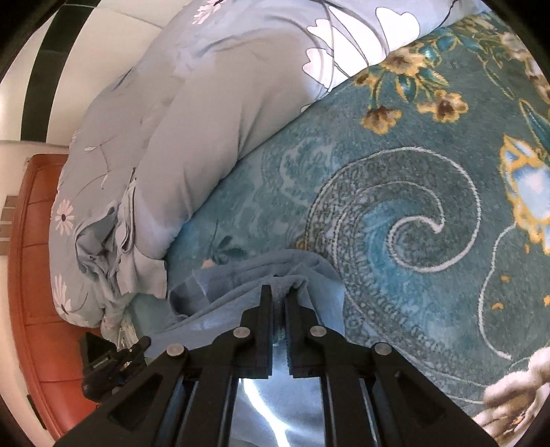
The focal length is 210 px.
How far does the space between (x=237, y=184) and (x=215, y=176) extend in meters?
0.024

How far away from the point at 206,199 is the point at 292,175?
0.370 ft

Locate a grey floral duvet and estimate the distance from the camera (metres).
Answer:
[193, 138], 0.190 metres

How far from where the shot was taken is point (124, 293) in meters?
0.335

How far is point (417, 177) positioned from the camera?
11.1 cm

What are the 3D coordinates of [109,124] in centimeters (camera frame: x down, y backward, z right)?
(-45.4, -57.5, -67.3)

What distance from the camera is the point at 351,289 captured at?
0.457ft

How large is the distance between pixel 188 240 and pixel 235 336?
210 millimetres

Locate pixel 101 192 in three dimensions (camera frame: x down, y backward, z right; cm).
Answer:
(-15.3, -54.2, -59.7)

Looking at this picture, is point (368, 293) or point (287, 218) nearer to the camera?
point (368, 293)

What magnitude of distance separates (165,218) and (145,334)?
350 millimetres

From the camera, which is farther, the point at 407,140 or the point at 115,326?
the point at 115,326

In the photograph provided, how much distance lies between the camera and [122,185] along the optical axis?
402 mm

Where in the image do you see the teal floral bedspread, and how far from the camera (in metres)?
(413, 206), 0.114 metres

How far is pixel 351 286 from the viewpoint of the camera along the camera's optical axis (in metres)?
0.139

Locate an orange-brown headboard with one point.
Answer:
[31,275]

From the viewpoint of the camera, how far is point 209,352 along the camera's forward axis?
0.066m

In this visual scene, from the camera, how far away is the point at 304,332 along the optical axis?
0.081 m

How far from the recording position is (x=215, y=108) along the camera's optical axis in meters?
0.174

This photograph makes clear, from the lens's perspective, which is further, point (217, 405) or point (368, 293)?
point (368, 293)
